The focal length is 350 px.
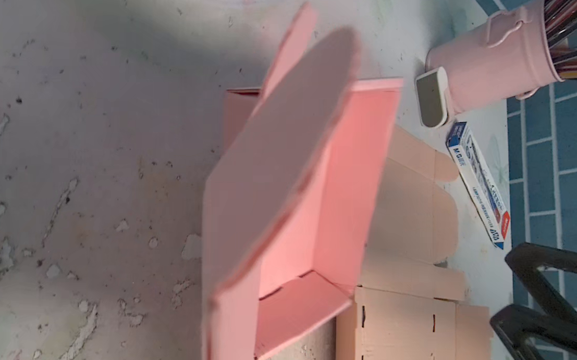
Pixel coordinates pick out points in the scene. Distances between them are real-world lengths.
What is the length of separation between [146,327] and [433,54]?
1.649 ft

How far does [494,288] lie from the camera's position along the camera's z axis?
0.620 meters

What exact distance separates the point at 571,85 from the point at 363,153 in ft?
2.283

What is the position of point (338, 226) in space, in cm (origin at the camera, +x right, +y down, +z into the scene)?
(3.5, 3.5, 28.0)

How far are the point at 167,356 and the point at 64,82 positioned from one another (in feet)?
0.572

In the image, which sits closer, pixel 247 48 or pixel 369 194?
pixel 369 194

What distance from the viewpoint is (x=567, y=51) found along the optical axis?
47.5 centimetres

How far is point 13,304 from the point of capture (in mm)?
152

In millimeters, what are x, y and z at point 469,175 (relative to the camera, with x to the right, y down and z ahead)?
(244, 3, 578)

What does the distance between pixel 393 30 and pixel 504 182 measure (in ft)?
1.214

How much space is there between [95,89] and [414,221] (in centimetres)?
38.3

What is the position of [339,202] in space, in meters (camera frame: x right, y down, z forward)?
(0.034, 0.018, 0.275)

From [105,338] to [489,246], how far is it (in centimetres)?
60.9

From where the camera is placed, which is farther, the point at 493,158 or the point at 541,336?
the point at 493,158

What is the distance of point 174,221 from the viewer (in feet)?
0.762

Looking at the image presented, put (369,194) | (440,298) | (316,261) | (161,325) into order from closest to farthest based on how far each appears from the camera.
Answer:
(161,325), (369,194), (316,261), (440,298)

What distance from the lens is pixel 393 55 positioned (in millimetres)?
496

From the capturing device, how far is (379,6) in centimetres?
48.9

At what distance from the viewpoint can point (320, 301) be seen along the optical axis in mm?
275

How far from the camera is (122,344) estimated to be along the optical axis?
189mm

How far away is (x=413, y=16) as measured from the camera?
1.805 feet

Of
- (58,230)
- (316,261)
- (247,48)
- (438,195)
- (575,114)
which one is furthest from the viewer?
(575,114)

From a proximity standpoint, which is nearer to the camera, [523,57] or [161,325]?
[161,325]
